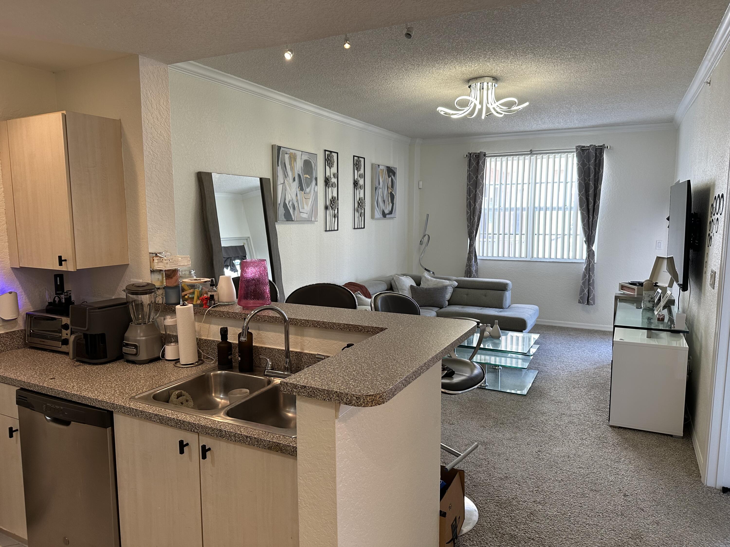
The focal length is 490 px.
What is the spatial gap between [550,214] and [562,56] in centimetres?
357

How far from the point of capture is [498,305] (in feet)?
20.5

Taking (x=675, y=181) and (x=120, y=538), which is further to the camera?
(x=675, y=181)

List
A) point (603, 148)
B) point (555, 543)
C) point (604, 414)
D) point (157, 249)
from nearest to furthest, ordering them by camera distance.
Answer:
1. point (555, 543)
2. point (157, 249)
3. point (604, 414)
4. point (603, 148)

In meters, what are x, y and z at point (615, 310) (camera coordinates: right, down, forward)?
(2.30, 0.34, 4.51)

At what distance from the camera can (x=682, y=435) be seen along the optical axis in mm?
3387

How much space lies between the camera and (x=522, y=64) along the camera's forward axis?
12.4ft

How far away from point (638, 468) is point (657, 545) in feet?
2.55

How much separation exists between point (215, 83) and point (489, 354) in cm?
323

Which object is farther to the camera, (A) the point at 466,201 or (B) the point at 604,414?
(A) the point at 466,201

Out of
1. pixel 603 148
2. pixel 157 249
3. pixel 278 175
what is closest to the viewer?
pixel 157 249

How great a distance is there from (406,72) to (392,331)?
2745 millimetres

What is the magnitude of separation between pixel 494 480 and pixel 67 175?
110 inches

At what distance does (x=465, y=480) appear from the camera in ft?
9.30

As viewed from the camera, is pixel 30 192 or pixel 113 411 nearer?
pixel 113 411

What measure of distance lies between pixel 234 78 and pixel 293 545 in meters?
3.61

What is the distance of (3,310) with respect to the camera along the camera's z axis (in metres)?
2.59

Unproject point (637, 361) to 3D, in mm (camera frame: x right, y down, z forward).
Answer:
(1901, 613, 3430)

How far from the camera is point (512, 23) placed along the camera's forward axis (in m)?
2.99

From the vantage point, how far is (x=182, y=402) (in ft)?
6.68

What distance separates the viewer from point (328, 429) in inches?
48.9

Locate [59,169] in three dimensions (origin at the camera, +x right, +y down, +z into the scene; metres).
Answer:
(-1.48, -0.51, 2.38)

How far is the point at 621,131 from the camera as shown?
250 inches
